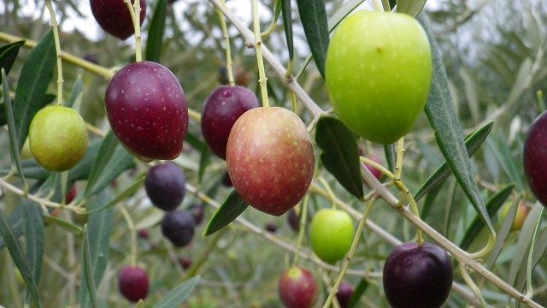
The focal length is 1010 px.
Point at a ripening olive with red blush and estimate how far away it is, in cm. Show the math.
Position in the image: (270, 159)
Edge pixels: (264, 107), (277, 215)
Apparent size = √((277 − 264)² + (215 − 107)²) = 109 px
Physical size ≈ 2.4 cm
Depth = focal length × physical size ÷ apparent size = 1010 × 2.4 ÷ 109 = 22.2 cm
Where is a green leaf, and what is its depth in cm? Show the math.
Position in the image: (450, 127)
Edge pixels: (420, 15), (491, 231)
Apparent size = √((491 − 420)² + (231 − 15)²) = 227 px
Physical size ≈ 5.5 cm
Depth = focal length × physical size ÷ apparent size = 1010 × 5.5 ÷ 227 = 24.5 cm
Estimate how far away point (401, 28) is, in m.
0.198
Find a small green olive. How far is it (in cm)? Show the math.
Position in the image: (57, 138)
Edge pixels: (55, 105), (60, 170)
Apparent size = √((60 − 55)² + (170 − 105)²) = 65 px
Physical size ≈ 1.7 cm
Depth = focal length × physical size ÷ apparent size = 1010 × 1.7 ÷ 65 = 26.4 cm
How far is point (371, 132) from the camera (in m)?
0.201
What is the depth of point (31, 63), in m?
0.298
